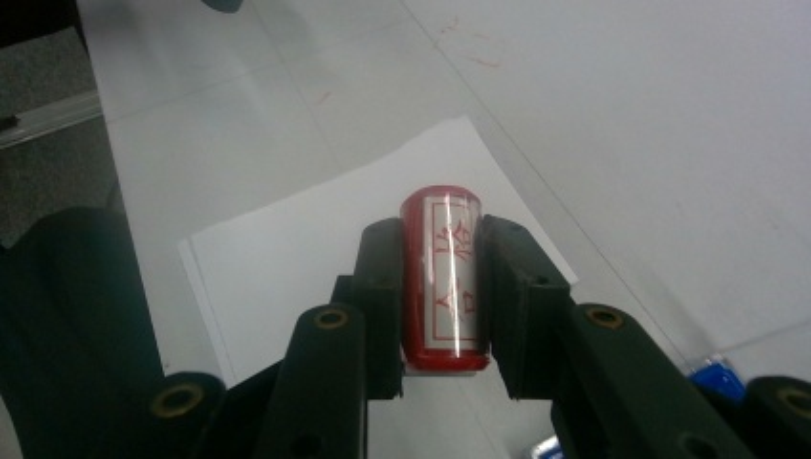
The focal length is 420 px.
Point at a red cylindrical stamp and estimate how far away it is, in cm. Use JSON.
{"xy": [440, 211], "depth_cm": 9.5}
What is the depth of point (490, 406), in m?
0.167
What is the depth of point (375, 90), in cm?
24.6
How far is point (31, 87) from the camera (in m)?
1.055
